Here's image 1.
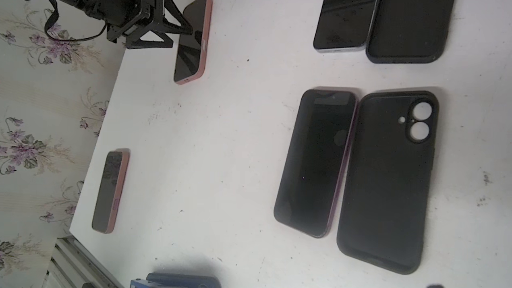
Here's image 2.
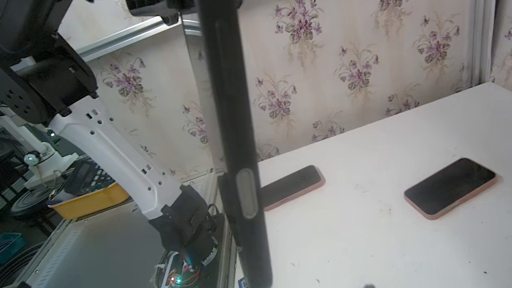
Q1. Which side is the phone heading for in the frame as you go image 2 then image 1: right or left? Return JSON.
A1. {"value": "left"}

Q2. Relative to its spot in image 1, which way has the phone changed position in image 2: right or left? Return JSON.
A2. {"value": "right"}

